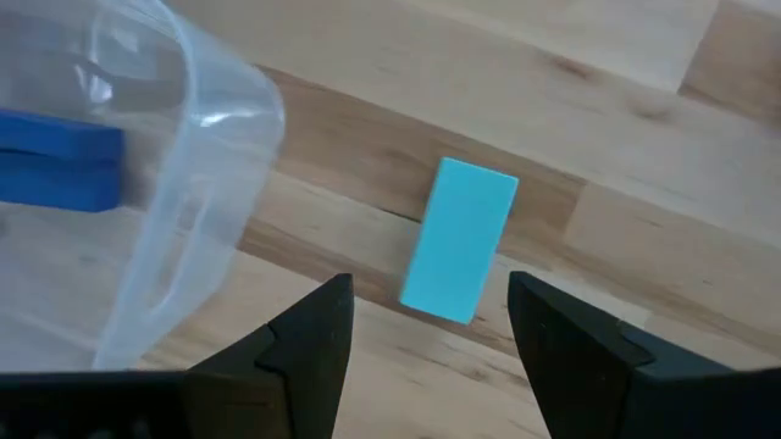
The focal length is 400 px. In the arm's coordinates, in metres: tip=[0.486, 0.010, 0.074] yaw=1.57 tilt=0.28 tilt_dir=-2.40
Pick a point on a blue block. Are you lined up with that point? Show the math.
Blue block: at (472, 194)
Where the gripper would land: (448, 250)
Gap right in the picture: about 0.009 m
Gap up in the picture: about 0.022 m
Picture right, in the arm's axes = (cos(yaw), sin(yaw)) = (cos(1.57), sin(1.57)) = (0.001, 1.000)
Picture up, in the arm's axes = (-sin(yaw), cos(yaw)) = (-1.000, 0.001)
Move = gap right * picture right + gap up * picture up = 0.009 * (0.001, 1.000) + 0.022 * (-1.000, 0.001) = (-0.022, 0.009) m
Target = tip + move = (0.486, 0.010) + (-0.022, 0.009) = (0.464, 0.019) m
Distance to move = sqrt((-0.022)^2 + 0.009^2) = 0.024 m
Lined up (within 0.02 m)? 0.024 >= 0.02, so no
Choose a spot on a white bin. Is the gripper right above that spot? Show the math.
White bin: at (110, 273)
Where the gripper would land: (448, 250)
Gap right in the picture: about -0.178 m
Gap up in the picture: about -0.025 m
Picture right, in the arm's axes = (cos(yaw), sin(yaw)) = (cos(1.57), sin(1.57)) = (0.001, 1.000)
Picture up, in the arm's axes = (-sin(yaw), cos(yaw)) = (-1.000, 0.001)
Move = gap right * picture right + gap up * picture up = -0.178 * (0.001, 1.000) + (-0.025) * (-1.000, 0.001) = (0.025, -0.178) m
Target = tip + move = (0.486, 0.010) + (0.025, -0.178) = (0.511, -0.168) m
Distance to move = sqrt(0.025^2 + (-0.178)^2) = 0.180 m
Lined up (within 0.02 m)? 0.180 >= 0.02, so no
